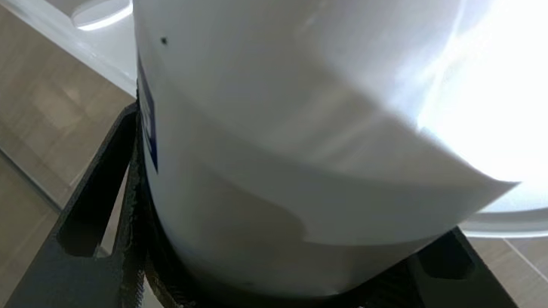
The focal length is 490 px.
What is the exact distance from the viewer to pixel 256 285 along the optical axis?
82mm

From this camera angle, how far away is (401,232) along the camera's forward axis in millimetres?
65

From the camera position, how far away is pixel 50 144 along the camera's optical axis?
25.47 inches

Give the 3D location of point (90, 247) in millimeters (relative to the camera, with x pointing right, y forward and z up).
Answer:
(-31, 78, -16)

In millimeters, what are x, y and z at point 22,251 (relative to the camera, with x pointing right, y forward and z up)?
(-380, 692, -148)

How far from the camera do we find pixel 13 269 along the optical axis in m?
0.705

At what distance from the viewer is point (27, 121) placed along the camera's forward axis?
641 mm

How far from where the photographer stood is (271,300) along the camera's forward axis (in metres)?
0.087

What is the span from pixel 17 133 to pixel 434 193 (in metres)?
0.706

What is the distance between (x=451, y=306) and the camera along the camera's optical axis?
0.248 feet

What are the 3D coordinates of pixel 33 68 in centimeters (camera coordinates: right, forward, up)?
(-32.4, 61.6, 11.6)

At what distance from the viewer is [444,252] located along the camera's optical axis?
8.9 cm

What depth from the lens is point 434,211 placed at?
60mm
